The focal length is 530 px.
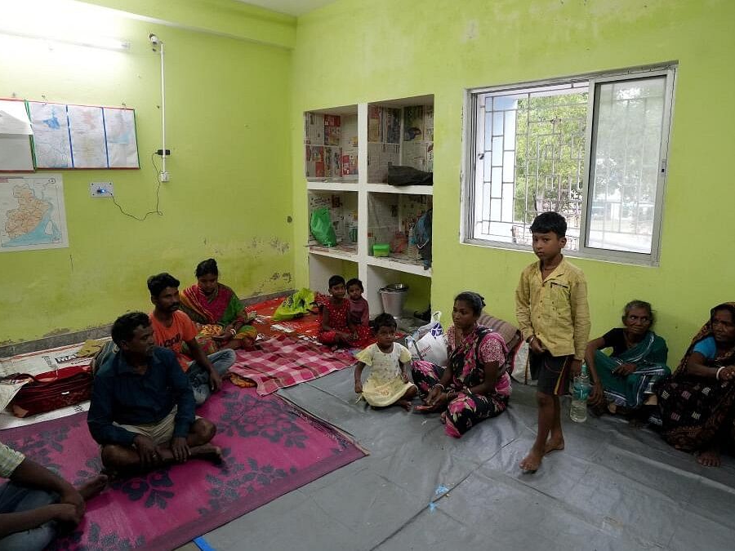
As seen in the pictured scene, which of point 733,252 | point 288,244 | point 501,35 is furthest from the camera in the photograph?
point 288,244

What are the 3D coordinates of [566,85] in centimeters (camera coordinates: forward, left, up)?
(358, -138, 132)

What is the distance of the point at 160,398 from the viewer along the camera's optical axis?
271 centimetres

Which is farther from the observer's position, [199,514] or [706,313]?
[706,313]

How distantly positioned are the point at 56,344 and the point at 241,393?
220cm

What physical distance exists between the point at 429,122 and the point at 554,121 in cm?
156

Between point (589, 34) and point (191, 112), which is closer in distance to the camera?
point (589, 34)

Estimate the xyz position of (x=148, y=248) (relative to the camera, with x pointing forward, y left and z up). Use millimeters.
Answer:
(5144, 2090, 258)

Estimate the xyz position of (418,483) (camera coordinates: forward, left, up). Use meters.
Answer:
(2.53, -0.25, -1.01)

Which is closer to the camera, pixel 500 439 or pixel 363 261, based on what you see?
pixel 500 439

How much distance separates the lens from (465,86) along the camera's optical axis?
4083mm

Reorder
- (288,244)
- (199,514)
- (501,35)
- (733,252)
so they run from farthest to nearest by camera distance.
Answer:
(288,244) → (501,35) → (733,252) → (199,514)

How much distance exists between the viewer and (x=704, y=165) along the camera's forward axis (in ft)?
9.63

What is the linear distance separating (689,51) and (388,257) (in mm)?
2976

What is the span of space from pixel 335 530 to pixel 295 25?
16.8 feet

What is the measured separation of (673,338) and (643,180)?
102 cm

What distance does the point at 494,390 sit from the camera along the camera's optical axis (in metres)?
3.17

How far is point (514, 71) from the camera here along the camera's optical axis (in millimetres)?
3754

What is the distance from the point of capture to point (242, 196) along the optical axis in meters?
5.70

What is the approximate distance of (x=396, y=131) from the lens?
5.23m

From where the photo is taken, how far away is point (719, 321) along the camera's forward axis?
9.11 ft

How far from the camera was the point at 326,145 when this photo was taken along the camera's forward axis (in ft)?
19.5

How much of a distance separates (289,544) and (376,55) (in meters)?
4.07
